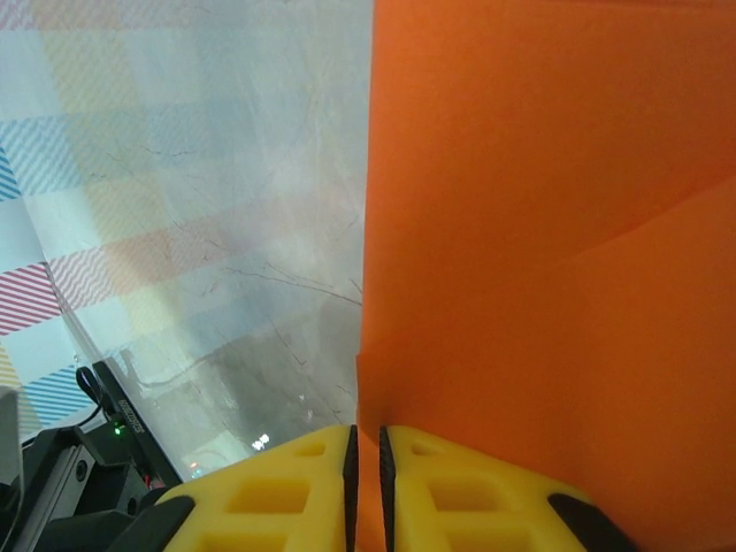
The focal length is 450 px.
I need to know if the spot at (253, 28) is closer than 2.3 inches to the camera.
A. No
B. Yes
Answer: A
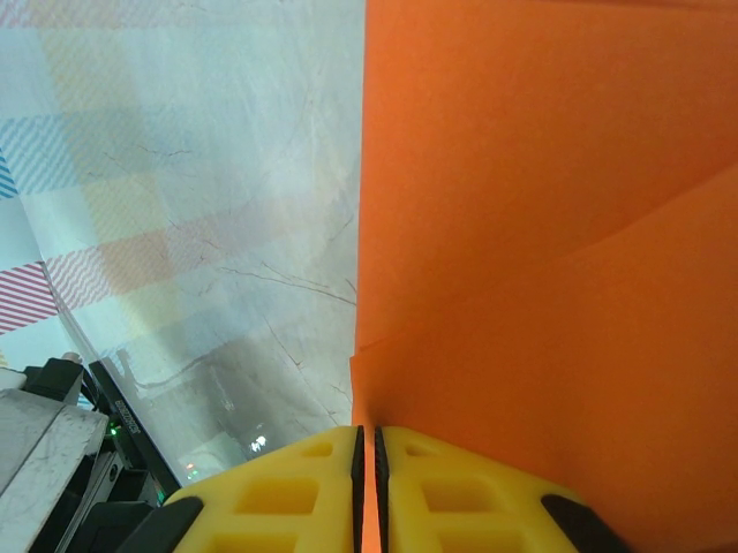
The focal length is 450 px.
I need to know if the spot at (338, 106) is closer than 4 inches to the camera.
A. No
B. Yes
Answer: B
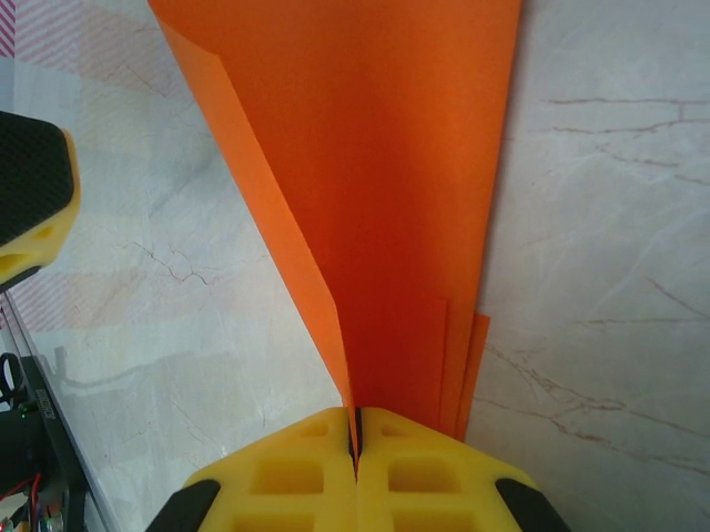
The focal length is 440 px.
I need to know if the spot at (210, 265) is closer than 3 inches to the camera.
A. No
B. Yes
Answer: A
